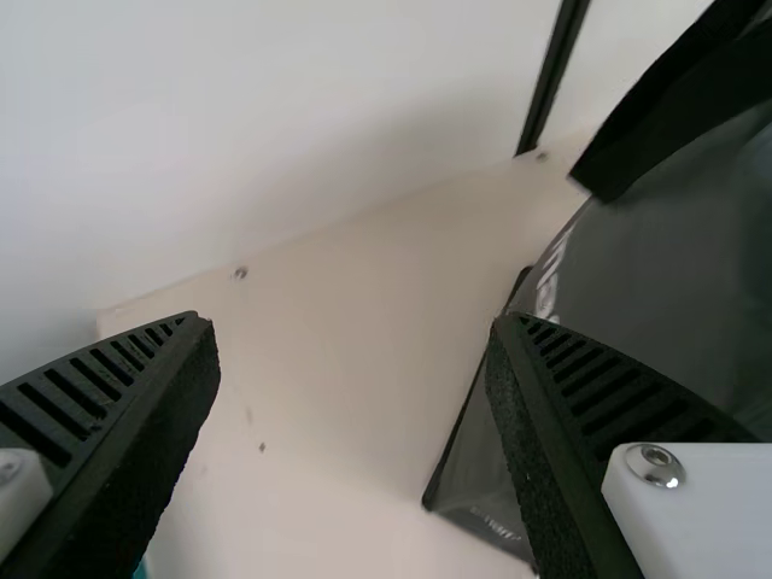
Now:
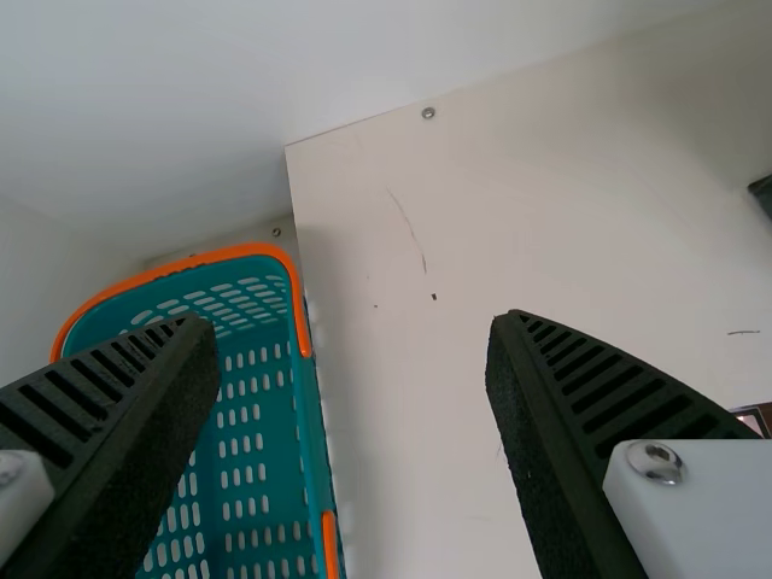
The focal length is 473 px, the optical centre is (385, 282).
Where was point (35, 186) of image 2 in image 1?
out of view
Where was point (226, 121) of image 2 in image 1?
[25, 301]
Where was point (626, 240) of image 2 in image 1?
[420, 369]
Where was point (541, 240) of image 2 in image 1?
[352, 379]
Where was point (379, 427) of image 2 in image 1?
out of view
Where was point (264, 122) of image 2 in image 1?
[71, 297]
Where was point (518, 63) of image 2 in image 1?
[315, 225]
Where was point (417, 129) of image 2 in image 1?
[232, 289]
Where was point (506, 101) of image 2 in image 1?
[309, 258]
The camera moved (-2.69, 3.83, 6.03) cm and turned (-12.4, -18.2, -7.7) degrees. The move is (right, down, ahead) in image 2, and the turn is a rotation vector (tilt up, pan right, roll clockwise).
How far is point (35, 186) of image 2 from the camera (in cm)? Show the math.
Match in image 1: out of view, so can't triangulate
Depth by eye ≈ 52.9 cm
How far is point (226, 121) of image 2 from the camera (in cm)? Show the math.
Match in image 1: (25, 301)
Lens distortion: small
With the camera's turn undone = (25, 301) rotated by (12.4, 18.2, 7.7) degrees = (223, 170)
Disparity in y = 170 - 121 = 49 px
Pixels from centre = 170 - 282 = -112 px
Depth = (focal length × move down - pixels from centre × move ahead) / disparity = (473 × 3.83 - (-112) × 6.03) / 49 = (1811.59 - (-675.36)) / 49 = 2486.95 / 49 = 50.8 cm
